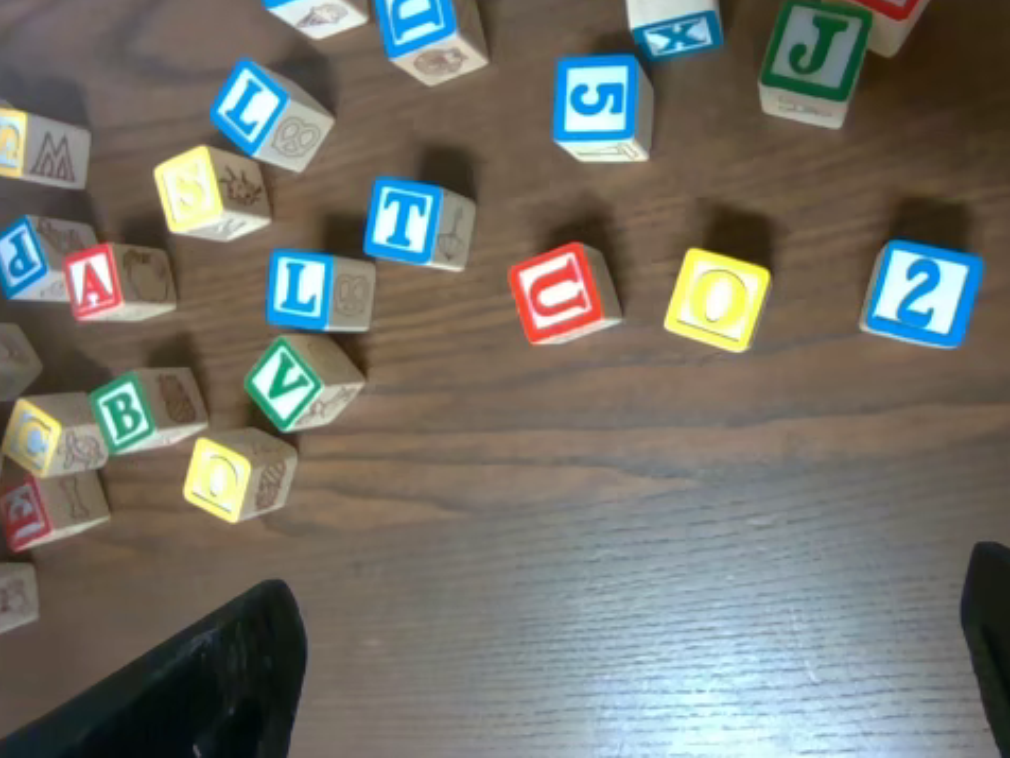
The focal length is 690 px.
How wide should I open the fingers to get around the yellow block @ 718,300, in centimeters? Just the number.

3.0

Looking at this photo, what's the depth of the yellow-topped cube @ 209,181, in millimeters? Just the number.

289

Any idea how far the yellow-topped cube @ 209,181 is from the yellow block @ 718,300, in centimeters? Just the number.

22.0

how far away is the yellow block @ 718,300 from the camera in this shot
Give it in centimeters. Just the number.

23.6

